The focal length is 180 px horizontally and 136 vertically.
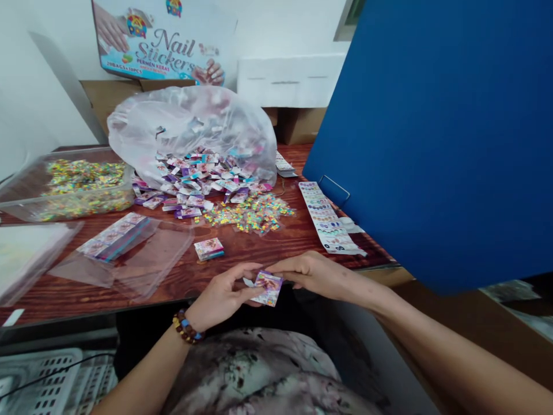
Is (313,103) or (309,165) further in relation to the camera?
(313,103)

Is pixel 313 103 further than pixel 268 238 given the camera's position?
Yes

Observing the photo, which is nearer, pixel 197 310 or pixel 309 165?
pixel 197 310

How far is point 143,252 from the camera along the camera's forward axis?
0.385 meters

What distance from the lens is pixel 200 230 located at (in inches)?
18.49

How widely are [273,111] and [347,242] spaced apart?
0.932 m

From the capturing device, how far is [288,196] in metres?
0.683

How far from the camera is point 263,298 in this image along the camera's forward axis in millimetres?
297

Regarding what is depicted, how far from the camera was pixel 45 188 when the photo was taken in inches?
16.65

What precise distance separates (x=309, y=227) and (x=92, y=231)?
61.0 centimetres

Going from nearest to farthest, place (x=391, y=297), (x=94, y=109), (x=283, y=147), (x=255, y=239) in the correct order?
(x=391, y=297) < (x=255, y=239) < (x=94, y=109) < (x=283, y=147)

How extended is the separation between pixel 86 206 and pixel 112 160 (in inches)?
14.06

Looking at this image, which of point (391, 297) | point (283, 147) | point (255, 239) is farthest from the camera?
point (283, 147)

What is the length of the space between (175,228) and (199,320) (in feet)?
1.014

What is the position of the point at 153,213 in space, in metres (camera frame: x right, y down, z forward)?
(-0.378, 0.027, 0.491)

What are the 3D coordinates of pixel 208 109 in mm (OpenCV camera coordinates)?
(-259, -509, 657)

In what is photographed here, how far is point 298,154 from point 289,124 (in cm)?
23.7

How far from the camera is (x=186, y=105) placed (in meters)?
0.648

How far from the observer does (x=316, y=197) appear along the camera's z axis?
25.23 inches

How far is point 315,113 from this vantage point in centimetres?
101.9

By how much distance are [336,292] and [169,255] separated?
34.8 cm

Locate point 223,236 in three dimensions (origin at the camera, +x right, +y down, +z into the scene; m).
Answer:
(-0.141, 0.105, 0.468)

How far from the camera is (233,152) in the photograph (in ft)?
2.074
